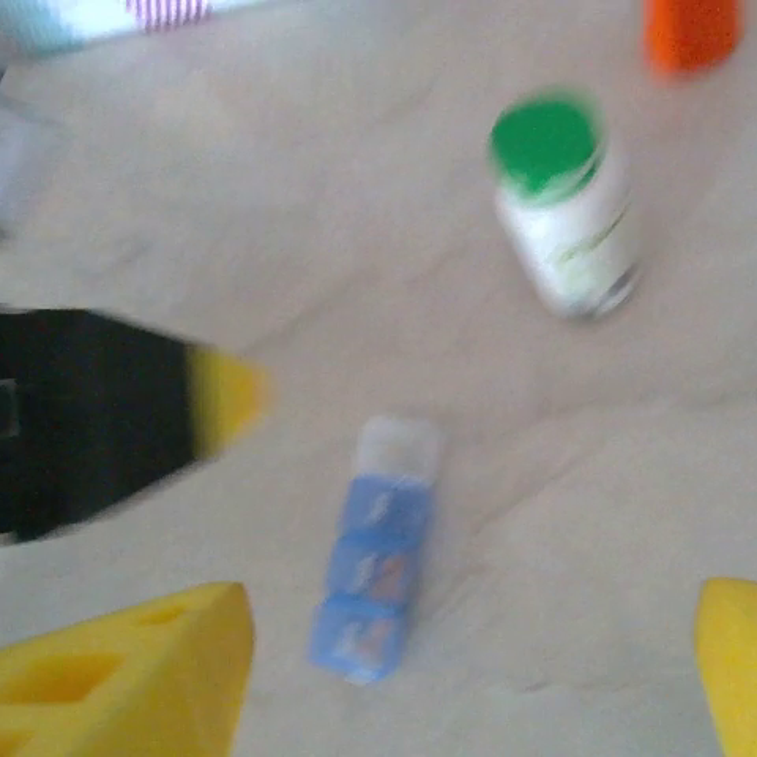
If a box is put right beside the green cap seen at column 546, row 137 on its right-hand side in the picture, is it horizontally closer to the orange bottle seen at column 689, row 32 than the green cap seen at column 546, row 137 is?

Yes.

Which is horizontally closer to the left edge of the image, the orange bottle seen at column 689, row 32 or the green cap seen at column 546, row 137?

The green cap.

